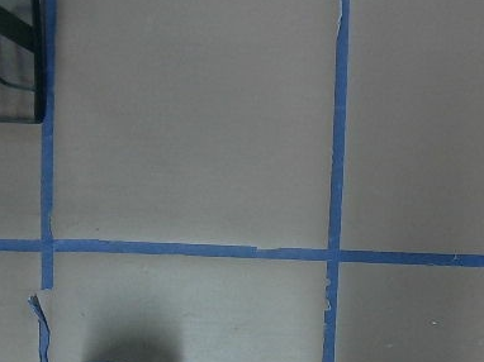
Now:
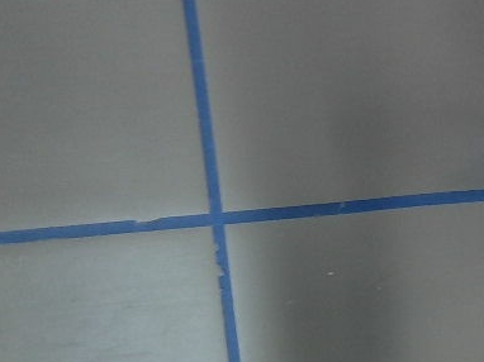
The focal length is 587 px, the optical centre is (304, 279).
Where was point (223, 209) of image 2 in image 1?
[340, 247]
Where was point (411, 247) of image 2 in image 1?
out of view
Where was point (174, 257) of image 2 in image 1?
[286, 286]
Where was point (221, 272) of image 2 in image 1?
[328, 307]
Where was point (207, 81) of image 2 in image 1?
[343, 127]
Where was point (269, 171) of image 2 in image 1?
[388, 217]
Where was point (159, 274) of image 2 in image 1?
[269, 300]
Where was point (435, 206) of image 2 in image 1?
out of view
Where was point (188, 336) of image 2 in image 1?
out of view
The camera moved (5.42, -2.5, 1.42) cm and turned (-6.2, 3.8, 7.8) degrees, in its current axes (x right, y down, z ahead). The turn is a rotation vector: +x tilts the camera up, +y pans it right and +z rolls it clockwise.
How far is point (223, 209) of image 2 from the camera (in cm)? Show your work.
In image 1: (340, 247)
Lens distortion: small
With the camera's turn undone = (340, 247) rotated by (6.2, -3.8, -7.8) degrees = (292, 181)
Parallax in x = 292 − 223 = 69 px
Pixels from centre = 292 − 304 = -12 px
Depth = (focal length × move right − pixels from centre × move ahead) / parallax = (587 × 5.42 − (-12) × 1.42) / 69 = (3181.54 − (-17.04)) / 69 = 3198.58 / 69 = 46.4 cm
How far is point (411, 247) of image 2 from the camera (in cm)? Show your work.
In image 1: out of view, so can't triangulate
Depth ≈ 48.3 cm
